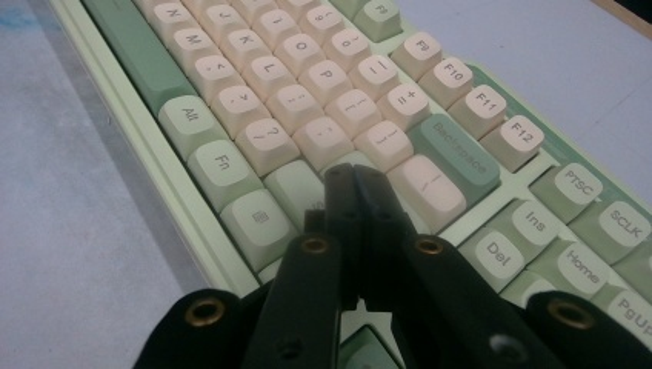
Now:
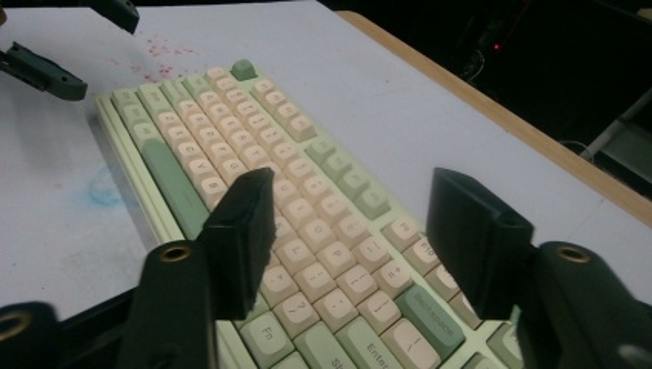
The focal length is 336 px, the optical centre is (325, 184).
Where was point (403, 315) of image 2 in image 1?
[417, 149]
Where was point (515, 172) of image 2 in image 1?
[564, 23]
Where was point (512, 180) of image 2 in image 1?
[560, 31]
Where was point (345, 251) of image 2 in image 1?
[337, 72]
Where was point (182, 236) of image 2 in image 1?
[109, 50]
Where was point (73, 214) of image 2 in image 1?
out of view
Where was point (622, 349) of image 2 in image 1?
on the gripper
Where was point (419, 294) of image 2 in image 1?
[440, 123]
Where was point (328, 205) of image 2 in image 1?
[316, 17]
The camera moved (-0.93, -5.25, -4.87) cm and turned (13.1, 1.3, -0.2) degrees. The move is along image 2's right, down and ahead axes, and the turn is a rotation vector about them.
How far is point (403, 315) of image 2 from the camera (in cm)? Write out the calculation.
Match in image 1: (417, 149)
Lens distortion: small
Corrected for the turn = (417, 149) rotated by (-13.1, -1.3, 0.2) degrees = (409, 226)
Shift in y = 226 - 315 = -89 px
Pixels from centre = 226 - 184 = 42 px
Depth = (focal length * move down - pixels from centre * move ahead) / shift = (336 * (-5.25) - 42 * (-4.87)) / (-89) = (-1764 - (-204.54)) / (-89) = -1559.46 / (-89) = 17.5 cm
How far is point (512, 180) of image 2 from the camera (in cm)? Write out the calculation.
Match in image 1: (560, 31)
Lens distortion: small
Corrected for the turn = (560, 31) rotated by (-13.1, -1.3, 0.2) degrees = (533, 119)
Shift in y = 119 - 180 = -61 px
Pixels from centre = 119 - 184 = -65 px
Depth = (focal length * move down - pixels from centre * move ahead) / shift = (336 * (-5.25) - (-65) * (-4.87)) / (-61) = (-1764 - 316.55) / (-61) = -2080.55 / (-61) = 34.1 cm
